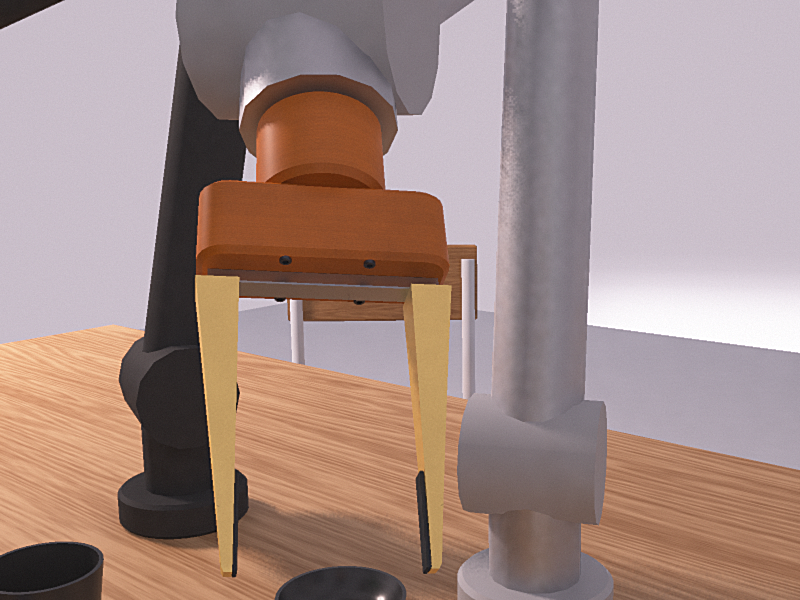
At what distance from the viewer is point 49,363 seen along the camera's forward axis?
1.69 meters

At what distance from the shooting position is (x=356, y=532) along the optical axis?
93.2 cm

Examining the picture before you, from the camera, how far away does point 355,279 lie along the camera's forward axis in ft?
1.28

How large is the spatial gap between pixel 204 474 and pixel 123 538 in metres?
0.10

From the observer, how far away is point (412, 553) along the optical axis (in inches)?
34.74

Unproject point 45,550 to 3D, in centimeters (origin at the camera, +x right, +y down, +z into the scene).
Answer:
(-25.5, 18.0, 68.2)

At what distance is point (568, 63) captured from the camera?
72.0cm

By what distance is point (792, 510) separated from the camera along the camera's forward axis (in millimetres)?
965

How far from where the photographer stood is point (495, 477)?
2.323 ft

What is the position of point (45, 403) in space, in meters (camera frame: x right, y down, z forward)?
(-0.532, 0.155, 1.425)

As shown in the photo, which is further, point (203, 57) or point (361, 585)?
point (361, 585)

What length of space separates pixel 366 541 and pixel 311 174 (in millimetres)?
591

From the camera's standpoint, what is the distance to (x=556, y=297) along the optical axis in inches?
28.11

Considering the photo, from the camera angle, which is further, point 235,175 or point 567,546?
point 235,175

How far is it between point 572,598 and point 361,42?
474 mm

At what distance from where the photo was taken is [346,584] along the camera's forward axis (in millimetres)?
795

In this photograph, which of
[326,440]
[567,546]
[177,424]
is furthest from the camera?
[326,440]

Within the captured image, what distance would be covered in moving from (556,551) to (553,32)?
0.39 meters

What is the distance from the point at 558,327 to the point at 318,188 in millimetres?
360

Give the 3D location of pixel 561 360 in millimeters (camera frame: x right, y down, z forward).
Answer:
(121, 46, 714)

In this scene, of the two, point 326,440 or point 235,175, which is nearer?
point 235,175

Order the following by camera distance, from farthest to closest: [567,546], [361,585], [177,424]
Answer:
[177,424] > [361,585] > [567,546]

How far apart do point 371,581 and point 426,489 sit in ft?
1.55
